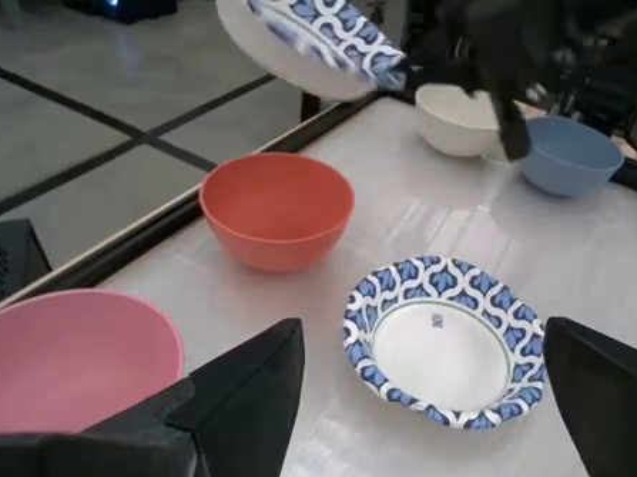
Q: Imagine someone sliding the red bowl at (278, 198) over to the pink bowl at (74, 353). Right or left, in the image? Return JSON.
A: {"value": "left"}
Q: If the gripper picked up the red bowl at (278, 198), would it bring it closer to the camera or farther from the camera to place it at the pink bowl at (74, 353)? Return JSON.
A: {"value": "closer"}
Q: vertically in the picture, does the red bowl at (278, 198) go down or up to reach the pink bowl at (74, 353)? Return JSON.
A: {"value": "down"}
